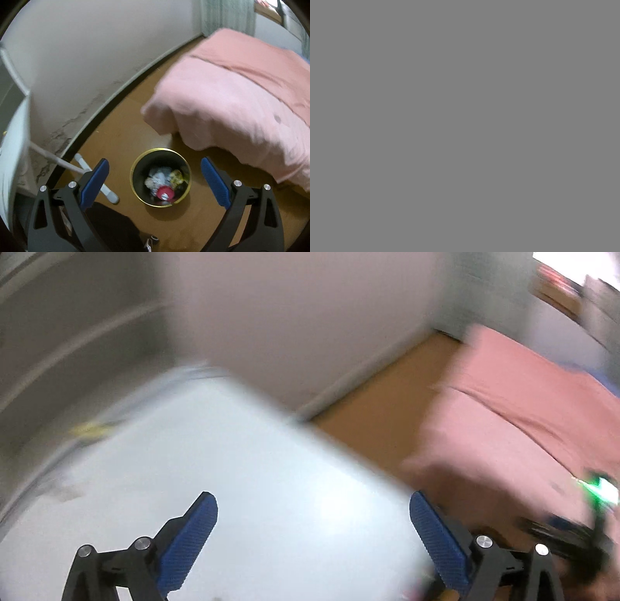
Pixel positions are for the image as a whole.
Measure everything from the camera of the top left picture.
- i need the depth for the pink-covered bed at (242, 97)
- 358 mm
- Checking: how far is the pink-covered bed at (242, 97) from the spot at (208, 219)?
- 650 mm
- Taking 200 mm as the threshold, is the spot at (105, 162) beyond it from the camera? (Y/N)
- N
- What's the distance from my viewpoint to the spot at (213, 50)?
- 594 mm
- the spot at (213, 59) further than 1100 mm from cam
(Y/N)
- N
